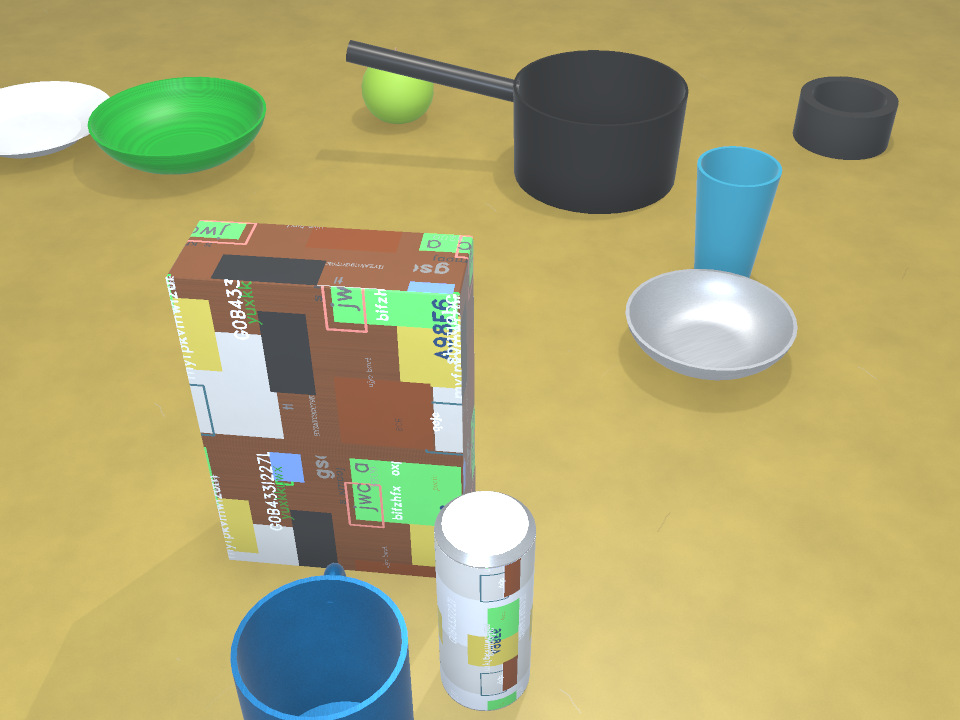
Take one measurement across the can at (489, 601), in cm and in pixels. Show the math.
Real size ≈ 5.1 cm
Edge pixels: (437, 601), (532, 601)
Size in the image = 532 - 437 = 95 px
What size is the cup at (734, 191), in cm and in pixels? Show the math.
Real size ≈ 10.6 cm
Edge pixels: (722, 270), (742, 147)
Size in the image = √((742 - 722)² + (270 - 147)²) = 125 px
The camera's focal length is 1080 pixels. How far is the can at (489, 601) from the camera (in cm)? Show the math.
Distance from the camera = focal length · real size / size in the image = 1080 · 5.1 / 95 = 58.0 cm
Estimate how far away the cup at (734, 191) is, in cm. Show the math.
Distance from the camera = focal length · real size / size in the image = 1080 · 10.6 / 125 = 91.6 cm
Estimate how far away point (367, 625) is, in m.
0.58
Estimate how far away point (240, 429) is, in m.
0.64
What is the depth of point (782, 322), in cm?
87.7
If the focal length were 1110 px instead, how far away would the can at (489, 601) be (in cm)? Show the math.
Distance from the camera = focal length · real size / size in the image = 1110 · 5.1 / 95 = 59.6 cm
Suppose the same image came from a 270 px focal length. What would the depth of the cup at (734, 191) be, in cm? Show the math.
Distance from the camera = focal length · real size / size in the image = 270 · 10.6 / 125 = 22.9 cm
